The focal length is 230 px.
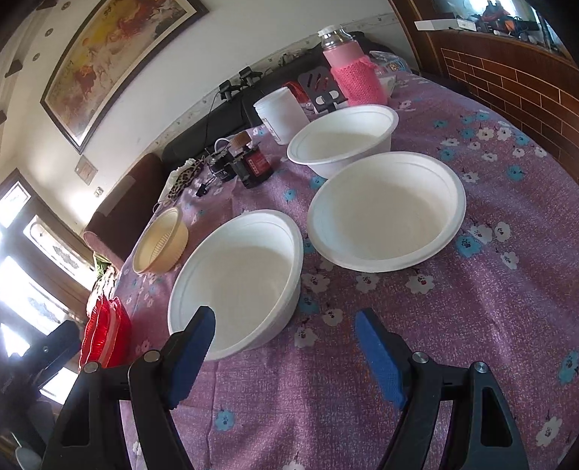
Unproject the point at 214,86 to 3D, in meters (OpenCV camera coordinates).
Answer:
(-0.561, -1.144, 1.426)

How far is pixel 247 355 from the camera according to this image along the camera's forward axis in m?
0.187

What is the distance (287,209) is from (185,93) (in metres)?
1.775

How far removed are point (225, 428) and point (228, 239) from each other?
194 millimetres

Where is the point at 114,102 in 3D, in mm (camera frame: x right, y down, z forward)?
(-1541, -1216, 1351)

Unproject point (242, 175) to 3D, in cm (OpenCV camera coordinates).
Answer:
(-7.9, -10.2, 37.8)

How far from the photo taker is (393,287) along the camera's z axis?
16.5 centimetres

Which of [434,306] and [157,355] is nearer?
[157,355]

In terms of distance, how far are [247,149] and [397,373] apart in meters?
0.382

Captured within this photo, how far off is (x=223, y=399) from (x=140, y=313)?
0.274 m

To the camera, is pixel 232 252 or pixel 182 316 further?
pixel 232 252

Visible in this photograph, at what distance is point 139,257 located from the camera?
1.297 feet

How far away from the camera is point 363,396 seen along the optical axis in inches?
4.78

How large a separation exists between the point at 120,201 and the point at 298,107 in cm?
149.9

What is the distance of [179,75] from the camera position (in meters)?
1.323

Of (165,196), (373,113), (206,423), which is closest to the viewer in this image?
(206,423)

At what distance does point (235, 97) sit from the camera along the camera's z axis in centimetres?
136.5

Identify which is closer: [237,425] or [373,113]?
[237,425]

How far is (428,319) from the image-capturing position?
135mm

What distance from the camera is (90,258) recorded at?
2.442m

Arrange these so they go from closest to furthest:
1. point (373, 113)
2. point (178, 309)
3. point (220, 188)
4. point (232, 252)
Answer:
point (178, 309), point (232, 252), point (373, 113), point (220, 188)

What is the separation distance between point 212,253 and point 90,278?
11.590ft

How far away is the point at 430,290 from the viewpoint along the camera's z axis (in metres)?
0.146
